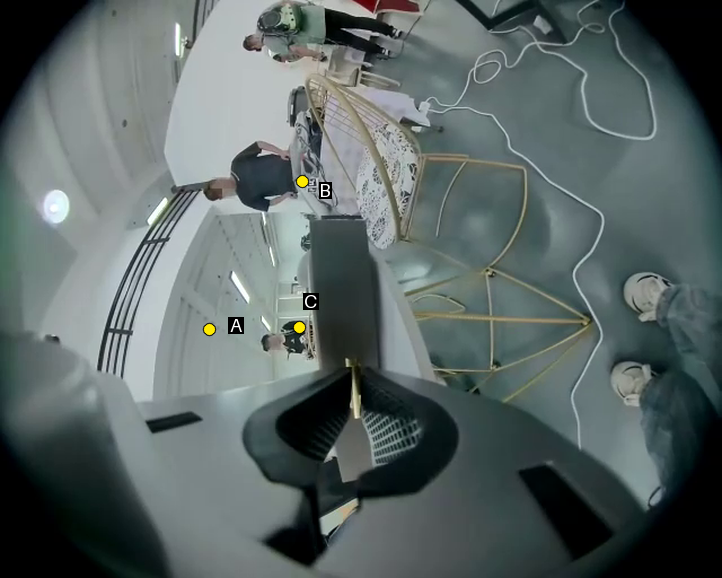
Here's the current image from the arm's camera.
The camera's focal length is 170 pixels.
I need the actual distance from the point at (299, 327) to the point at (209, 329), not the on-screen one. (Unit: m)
1.82 meters.
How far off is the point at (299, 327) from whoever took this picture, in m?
2.28 meters.
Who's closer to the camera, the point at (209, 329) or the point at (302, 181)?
The point at (302, 181).
